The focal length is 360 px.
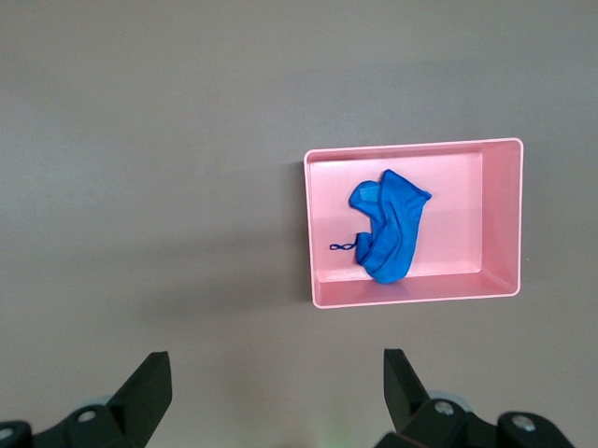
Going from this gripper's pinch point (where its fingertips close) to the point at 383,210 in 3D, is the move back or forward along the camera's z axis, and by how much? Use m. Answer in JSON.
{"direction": "forward", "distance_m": 0.443}

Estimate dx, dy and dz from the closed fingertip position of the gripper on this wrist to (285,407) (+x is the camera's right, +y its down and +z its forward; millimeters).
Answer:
(-19, 286, 518)

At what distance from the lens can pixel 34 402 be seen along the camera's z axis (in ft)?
2.24

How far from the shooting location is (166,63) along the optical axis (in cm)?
59.6

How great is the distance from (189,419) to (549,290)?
712 millimetres

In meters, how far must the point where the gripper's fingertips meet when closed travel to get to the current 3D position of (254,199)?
0.48

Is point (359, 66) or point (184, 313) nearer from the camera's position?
point (359, 66)

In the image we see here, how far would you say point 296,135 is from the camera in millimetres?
612

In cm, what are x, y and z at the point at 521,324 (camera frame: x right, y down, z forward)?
(40.4, 18.2, 65.7)

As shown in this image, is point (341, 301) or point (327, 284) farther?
point (327, 284)

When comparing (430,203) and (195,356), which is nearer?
(430,203)

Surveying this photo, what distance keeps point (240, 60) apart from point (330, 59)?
0.486 ft

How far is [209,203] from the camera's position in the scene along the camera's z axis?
0.63 metres

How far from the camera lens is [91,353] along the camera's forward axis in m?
0.67

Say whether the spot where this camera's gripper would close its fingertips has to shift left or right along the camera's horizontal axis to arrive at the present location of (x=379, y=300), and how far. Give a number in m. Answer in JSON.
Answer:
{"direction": "right", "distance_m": 0.133}

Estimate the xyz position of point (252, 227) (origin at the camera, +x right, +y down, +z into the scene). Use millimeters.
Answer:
(-85, 3, 634)

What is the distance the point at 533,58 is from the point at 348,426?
72.9 centimetres

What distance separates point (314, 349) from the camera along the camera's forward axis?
2.183ft

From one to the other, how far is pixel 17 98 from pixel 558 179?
3.065 feet

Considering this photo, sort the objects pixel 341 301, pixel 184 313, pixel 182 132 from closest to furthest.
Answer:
pixel 341 301 → pixel 182 132 → pixel 184 313

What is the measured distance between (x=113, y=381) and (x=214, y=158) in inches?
18.19

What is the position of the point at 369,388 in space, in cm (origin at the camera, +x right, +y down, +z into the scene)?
(12.8, 30.7, 67.6)

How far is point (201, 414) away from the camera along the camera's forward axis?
68.5 centimetres

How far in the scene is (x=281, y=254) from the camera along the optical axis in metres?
0.64

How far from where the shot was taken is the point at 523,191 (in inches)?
24.50

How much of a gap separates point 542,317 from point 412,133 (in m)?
0.41

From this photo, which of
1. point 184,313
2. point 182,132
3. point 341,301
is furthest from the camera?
point 184,313
